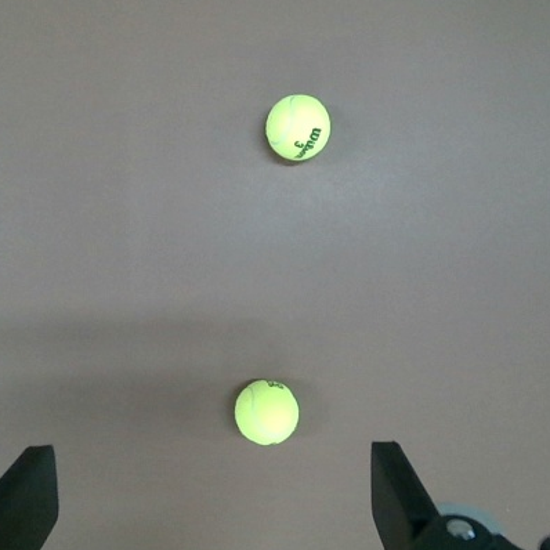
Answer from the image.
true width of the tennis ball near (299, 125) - 0.07 m
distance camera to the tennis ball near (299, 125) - 0.55 m
